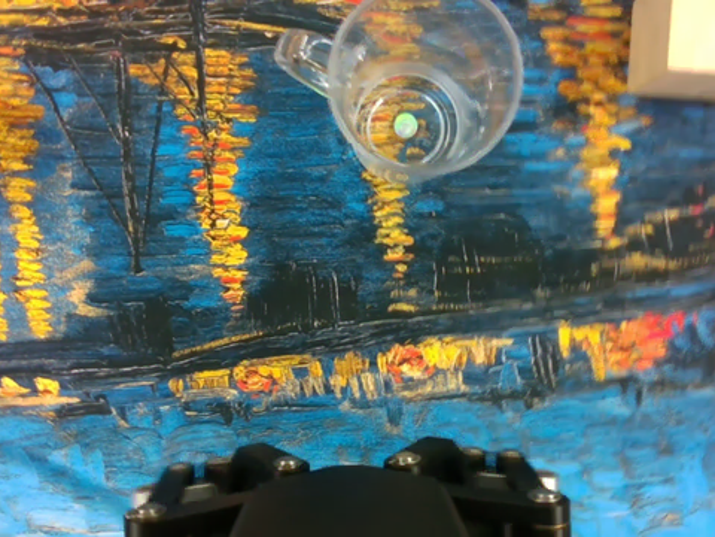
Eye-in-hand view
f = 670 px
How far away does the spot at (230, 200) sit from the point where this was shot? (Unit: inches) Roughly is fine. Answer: The spot at (230, 200) sits about 18 inches away.
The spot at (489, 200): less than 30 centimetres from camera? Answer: no
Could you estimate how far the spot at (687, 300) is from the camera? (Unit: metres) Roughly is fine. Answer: Looks like 0.44 metres.
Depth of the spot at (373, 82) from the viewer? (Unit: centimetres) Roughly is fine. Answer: Estimated at 44 centimetres.
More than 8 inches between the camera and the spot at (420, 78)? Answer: yes
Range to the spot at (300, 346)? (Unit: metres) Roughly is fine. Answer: The spot at (300, 346) sits about 0.45 metres away.
